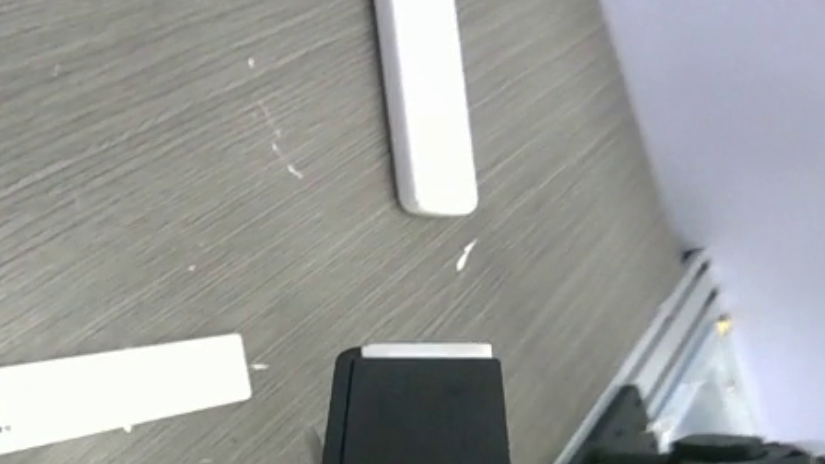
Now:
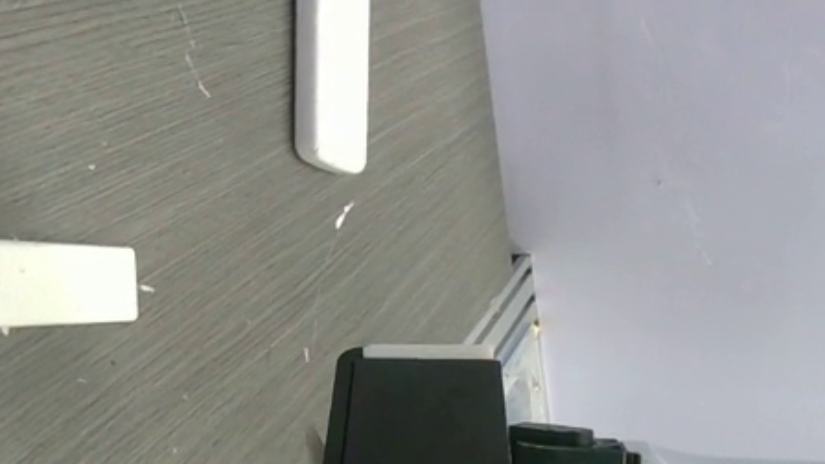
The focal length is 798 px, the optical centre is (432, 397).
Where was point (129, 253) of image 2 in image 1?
[236, 338]
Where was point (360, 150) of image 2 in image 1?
[468, 191]
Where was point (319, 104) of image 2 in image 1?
[415, 156]
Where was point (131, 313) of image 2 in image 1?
[246, 393]
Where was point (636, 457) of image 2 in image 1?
[824, 460]
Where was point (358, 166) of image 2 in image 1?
[469, 206]
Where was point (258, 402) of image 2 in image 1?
hidden
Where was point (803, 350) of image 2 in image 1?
out of view
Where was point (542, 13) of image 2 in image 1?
out of view
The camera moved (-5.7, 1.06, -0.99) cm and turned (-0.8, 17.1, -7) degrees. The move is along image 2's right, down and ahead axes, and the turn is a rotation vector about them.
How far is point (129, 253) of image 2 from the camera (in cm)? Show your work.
Match in image 1: (236, 338)
Lens distortion: small
Without the rotation = (236, 338) rotated by (0.8, -17.1, 7) degrees = (-34, 276)
Parallax in x = -34 - 129 = -163 px
Pixels from centre = -34 - 432 = -466 px
Depth = (focal length · move right - pixels from centre · move ahead) / parallax = (798 · (-5.7) - (-466) · (-0.99)) / (-163) = (-4548.6 - 461.34) / (-163) = -5009.94 / (-163) = 30.7 cm
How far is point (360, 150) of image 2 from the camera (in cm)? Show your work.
Match in image 1: (468, 191)
Lens distortion: small
Without the rotation = (468, 191) rotated by (0.8, -17.1, 7) degrees = (253, 164)
Parallax in x = 253 - 360 = -107 px
Pixels from centre = 253 - 432 = -179 px
Depth = (focal length · move right - pixels from centre · move ahead) / parallax = (798 · (-5.7) - (-179) · (-0.99)) / (-107) = (-4548.6 - 177.21) / (-107) = -4725.81 / (-107) = 44.2 cm
